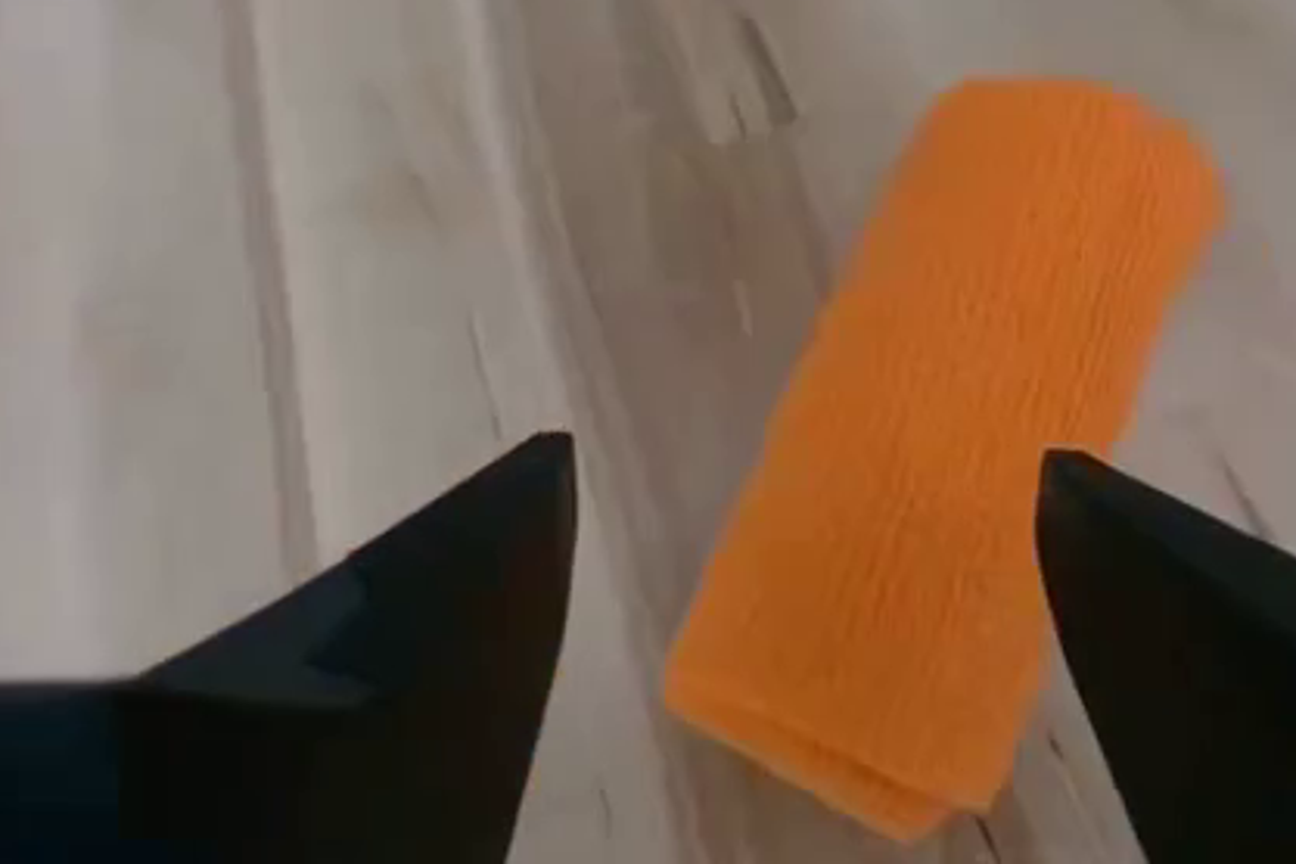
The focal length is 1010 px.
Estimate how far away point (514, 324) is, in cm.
18.5
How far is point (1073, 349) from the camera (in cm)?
13.4
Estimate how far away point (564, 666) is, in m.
0.162
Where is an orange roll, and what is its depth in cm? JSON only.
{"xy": [856, 663], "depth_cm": 12.1}
